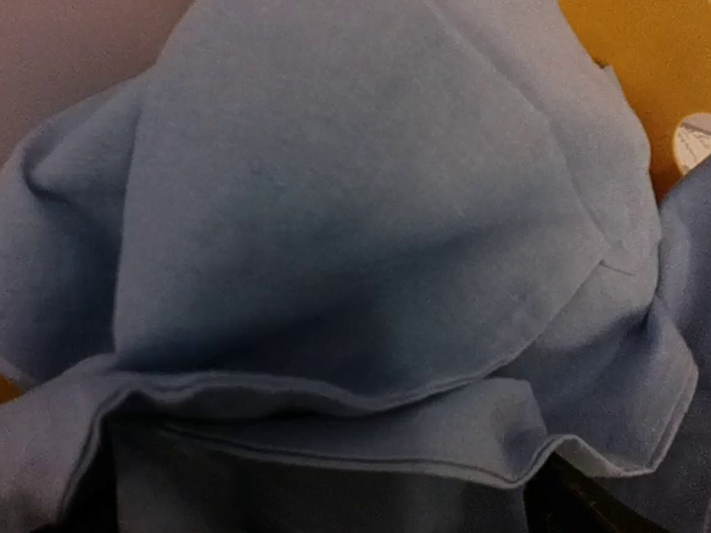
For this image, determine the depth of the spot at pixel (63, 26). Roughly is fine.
Looks like 12 cm.
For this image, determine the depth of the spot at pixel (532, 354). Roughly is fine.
Looks like 12 cm.
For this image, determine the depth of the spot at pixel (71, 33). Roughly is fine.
Looks like 12 cm.
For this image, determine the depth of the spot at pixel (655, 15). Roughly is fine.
Looks like 9 cm.
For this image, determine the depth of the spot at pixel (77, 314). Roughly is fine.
Looks like 10 cm.
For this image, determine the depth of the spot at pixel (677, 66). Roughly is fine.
Looks like 10 cm.
